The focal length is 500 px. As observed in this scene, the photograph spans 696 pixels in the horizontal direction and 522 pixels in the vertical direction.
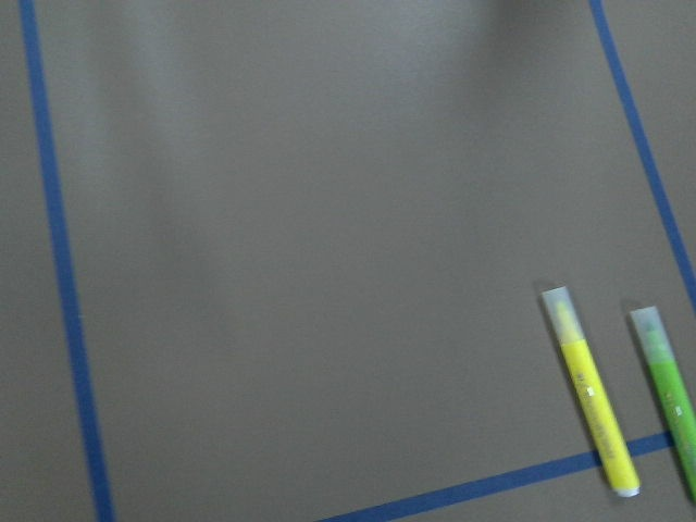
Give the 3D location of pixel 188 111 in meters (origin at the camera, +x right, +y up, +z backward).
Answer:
(-0.108, 0.102, -0.341)

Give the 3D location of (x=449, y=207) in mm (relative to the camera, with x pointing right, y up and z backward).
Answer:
(71, 39, -351)

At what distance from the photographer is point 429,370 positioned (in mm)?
330

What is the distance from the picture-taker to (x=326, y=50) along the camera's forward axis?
36.1cm

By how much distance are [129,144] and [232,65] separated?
8.8 cm

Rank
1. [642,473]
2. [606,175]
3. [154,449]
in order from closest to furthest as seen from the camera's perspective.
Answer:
[154,449]
[642,473]
[606,175]

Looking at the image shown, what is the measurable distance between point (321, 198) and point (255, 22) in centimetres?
13.8

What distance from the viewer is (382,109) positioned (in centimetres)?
35.8

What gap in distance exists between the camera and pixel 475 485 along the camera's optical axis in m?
0.320

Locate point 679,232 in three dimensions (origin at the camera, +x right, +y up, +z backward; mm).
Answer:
(241, 22, -366)

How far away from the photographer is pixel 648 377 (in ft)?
1.134

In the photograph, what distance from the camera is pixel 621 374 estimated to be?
344 mm

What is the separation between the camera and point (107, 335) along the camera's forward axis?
0.312 m

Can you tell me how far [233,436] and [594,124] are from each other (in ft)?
1.099

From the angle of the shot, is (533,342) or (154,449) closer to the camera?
(154,449)

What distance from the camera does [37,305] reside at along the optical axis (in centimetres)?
31.0

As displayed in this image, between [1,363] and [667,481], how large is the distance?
16.98 inches

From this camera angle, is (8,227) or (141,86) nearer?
(8,227)

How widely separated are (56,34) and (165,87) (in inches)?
3.27

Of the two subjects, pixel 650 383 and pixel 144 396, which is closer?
pixel 144 396

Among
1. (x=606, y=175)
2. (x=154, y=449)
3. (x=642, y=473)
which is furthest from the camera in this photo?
(x=606, y=175)

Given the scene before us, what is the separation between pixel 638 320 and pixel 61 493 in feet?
1.272

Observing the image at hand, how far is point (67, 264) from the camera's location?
12.47 inches
